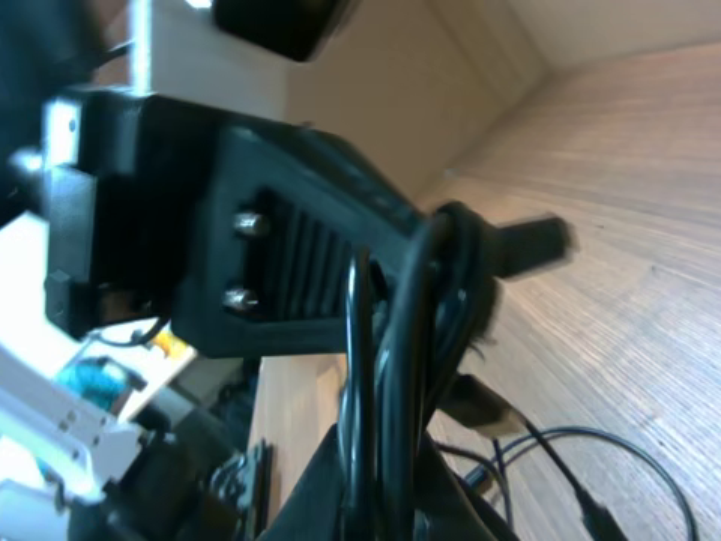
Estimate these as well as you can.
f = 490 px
Is the surface at (155, 77) or the surface at (280, 398) the nearer one?
=> The surface at (155, 77)
Between the surface at (86, 194) and the surface at (652, 77), which is nearer the lens?
=> The surface at (86, 194)
The surface at (274, 30) is how far from the surface at (155, 77)? Give it in centimetres.
=> 3.4 centimetres
Next, the distance between the surface at (377, 504) and the surface at (280, 398). Give it in centimetres.
=> 70.7 centimetres
is the surface at (209, 179) closer than 6.3 centimetres to the camera
True or false?
=> False
Is the surface at (377, 504) or the surface at (274, 30) the nearer one?
=> The surface at (377, 504)
